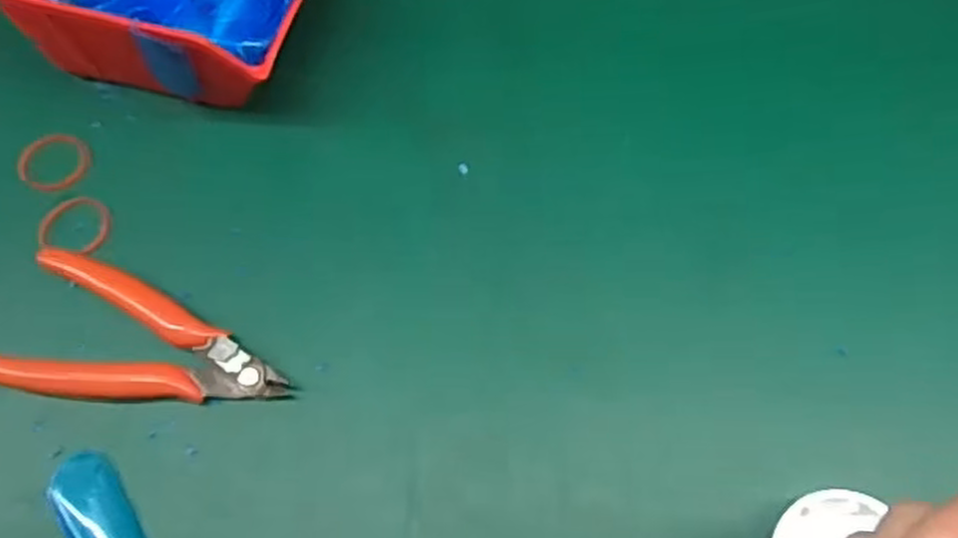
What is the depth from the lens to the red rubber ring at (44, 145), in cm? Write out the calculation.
Edge pixels: (15, 164), (91, 164)
Actual span across the line of sight: about 3.5 cm
Apparent span = 91 - 15 = 76 px
Focal length: about 740 px
Distance from the camera = focal length * actual span / apparent span = 740 * 3.5 / 76 = 34.1 cm
